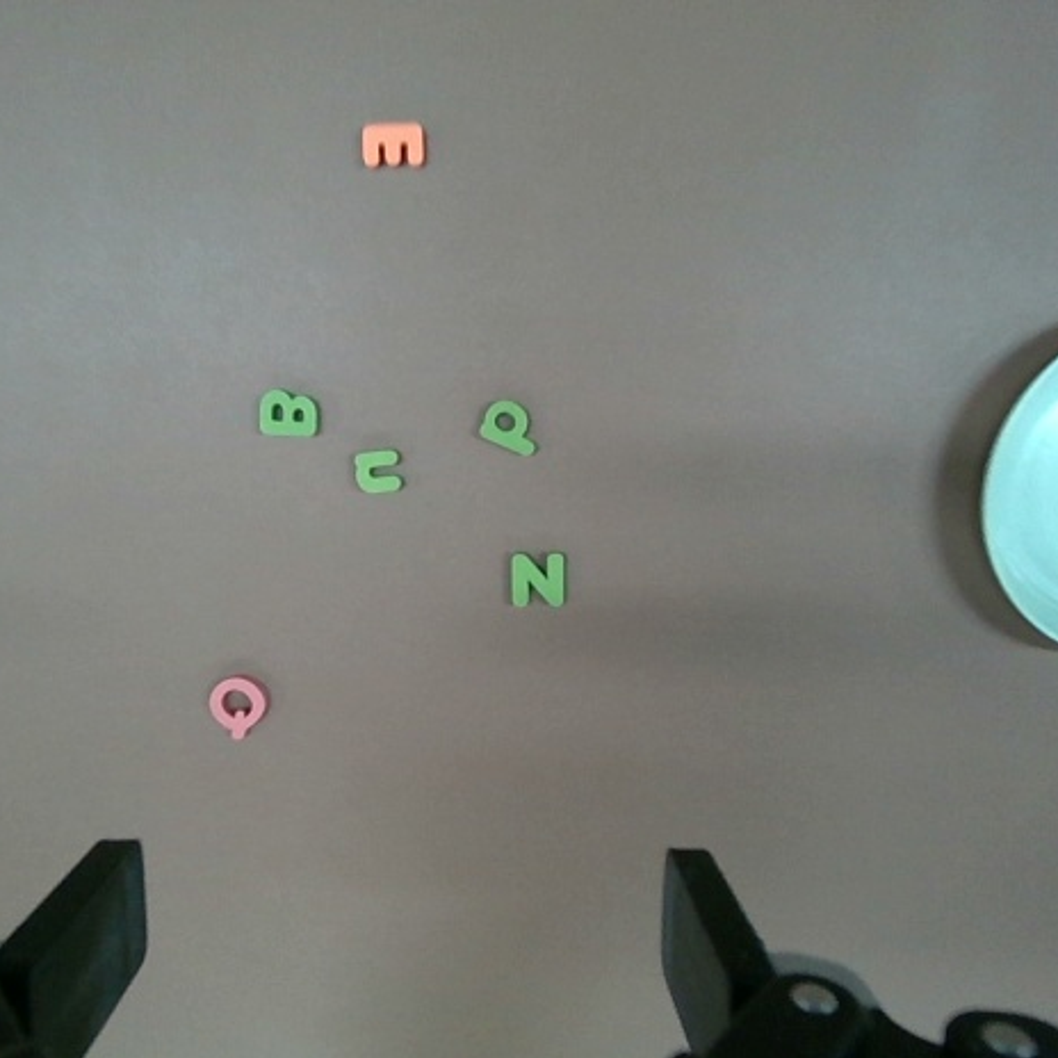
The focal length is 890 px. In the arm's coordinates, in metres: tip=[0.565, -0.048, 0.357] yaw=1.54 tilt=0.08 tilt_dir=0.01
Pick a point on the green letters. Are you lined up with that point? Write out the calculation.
Green letters: at (368, 470)
Spot straight below the gripper: (441, 560)
Offset right in the image ≈ -0.040 m
Offset up in the image ≈ 0.055 m
Image right, in the arm's axes = (cos(yaw), sin(yaw)) = (cos(1.54), sin(1.54)) = (0.031, 1.000)
Image up, in the arm's axes = (-sin(yaw), cos(yaw)) = (-1.000, 0.031)
Move = offset right · image right + offset up · image up = -0.040 · (0.031, 1.000) + 0.055 · (-1.000, 0.031) = (-0.056, -0.038) m
Target = tip + move = (0.565, -0.048) + (-0.056, -0.038) = (0.509, -0.086) m
Distance to move = √((-0.056)² + (-0.038)²) = 0.068 m
Lined up (within 0.02 m)? 0.068 ≥ 0.02, so no
